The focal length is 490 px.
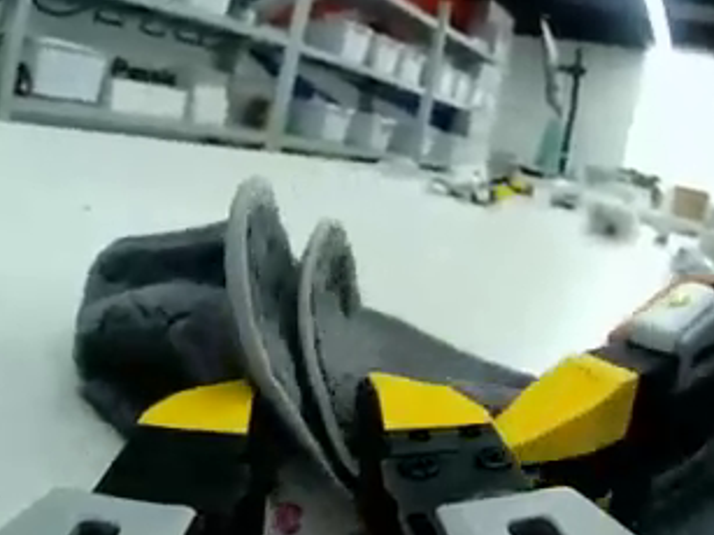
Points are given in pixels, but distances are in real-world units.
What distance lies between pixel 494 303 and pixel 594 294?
0.611 ft

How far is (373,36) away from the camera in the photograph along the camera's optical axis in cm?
309.7

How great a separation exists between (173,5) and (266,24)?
123.2 centimetres

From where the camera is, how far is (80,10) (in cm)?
204.5

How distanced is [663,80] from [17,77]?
5.891 meters

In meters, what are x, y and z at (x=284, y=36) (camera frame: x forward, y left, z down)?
(2.438, 0.380, -1.239)

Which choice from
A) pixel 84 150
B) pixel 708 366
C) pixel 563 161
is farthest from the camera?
pixel 563 161

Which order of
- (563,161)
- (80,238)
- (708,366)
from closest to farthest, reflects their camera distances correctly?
(708,366), (80,238), (563,161)

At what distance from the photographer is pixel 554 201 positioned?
149.5 cm

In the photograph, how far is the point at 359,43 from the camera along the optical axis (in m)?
2.988

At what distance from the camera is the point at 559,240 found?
90.5 centimetres

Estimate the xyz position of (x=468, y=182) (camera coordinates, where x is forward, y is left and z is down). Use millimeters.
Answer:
(1229, -287, -208)

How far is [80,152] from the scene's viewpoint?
669 millimetres

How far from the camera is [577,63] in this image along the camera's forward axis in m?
2.034

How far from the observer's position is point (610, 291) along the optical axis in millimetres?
586

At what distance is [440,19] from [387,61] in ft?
2.209

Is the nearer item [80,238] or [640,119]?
[80,238]

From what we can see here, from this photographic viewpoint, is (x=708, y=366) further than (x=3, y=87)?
No

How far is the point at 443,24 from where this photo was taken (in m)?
3.466

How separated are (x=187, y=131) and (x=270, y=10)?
1160mm

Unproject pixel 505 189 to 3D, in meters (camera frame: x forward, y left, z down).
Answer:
(1.188, -0.374, -0.182)

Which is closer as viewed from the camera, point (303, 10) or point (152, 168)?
point (152, 168)

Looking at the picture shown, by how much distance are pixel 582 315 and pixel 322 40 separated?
9.596 ft
